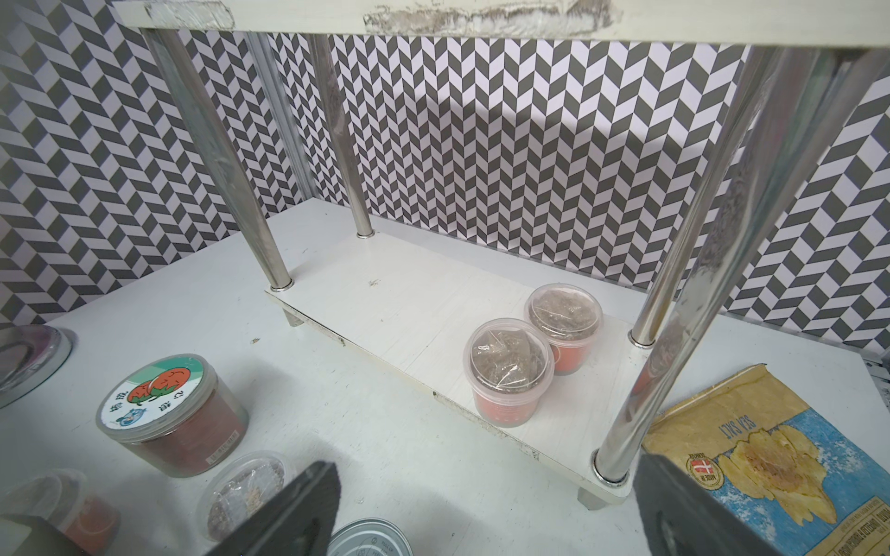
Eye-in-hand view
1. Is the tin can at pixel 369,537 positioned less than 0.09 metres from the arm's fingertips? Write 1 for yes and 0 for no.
0
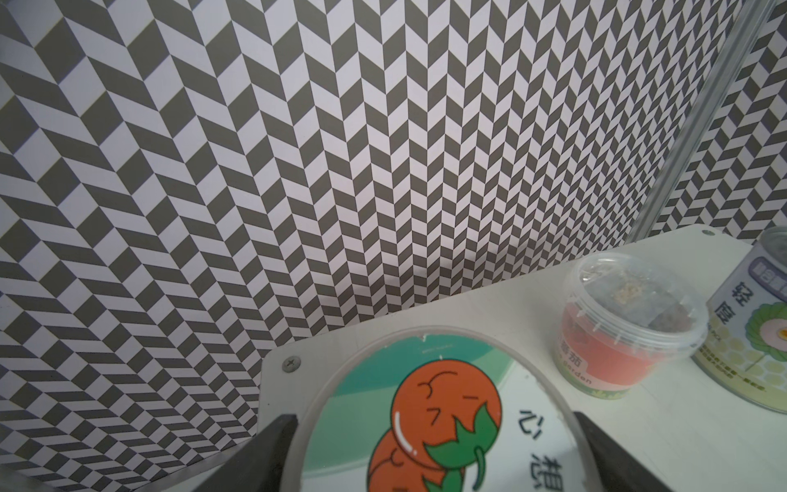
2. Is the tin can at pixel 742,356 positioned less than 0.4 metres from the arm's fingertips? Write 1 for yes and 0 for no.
1
